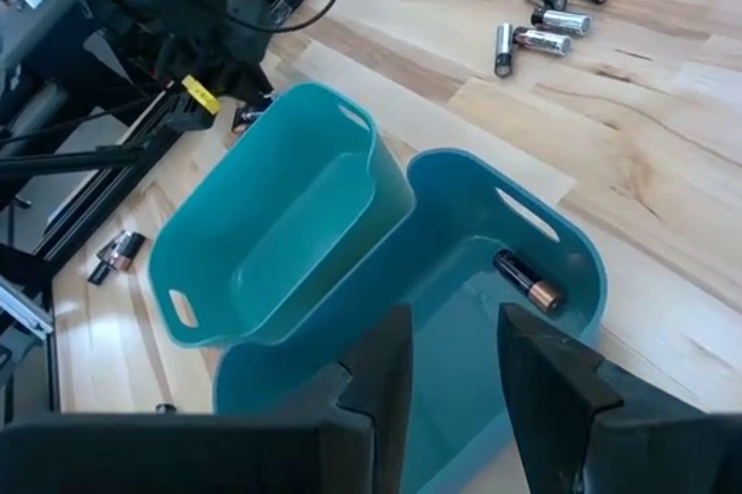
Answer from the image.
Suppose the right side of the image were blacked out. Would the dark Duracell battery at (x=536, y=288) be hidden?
Yes
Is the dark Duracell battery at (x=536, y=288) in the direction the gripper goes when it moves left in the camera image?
No
